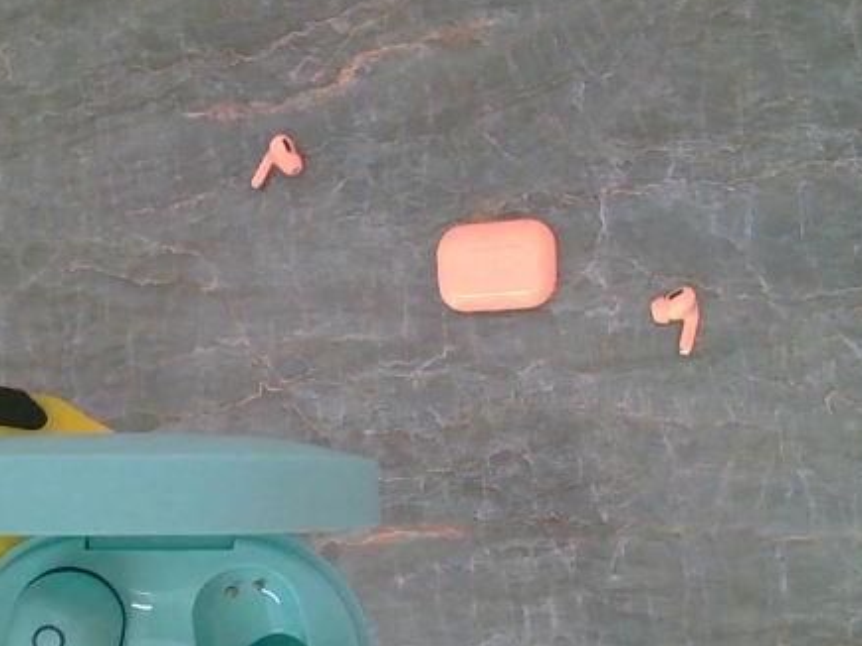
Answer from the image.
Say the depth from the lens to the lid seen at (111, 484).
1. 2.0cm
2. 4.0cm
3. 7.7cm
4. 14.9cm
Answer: 3
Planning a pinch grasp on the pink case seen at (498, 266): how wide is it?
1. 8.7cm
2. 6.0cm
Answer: 2
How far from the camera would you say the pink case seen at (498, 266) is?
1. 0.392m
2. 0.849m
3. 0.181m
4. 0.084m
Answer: 1
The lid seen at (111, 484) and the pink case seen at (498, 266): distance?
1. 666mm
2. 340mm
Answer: 2
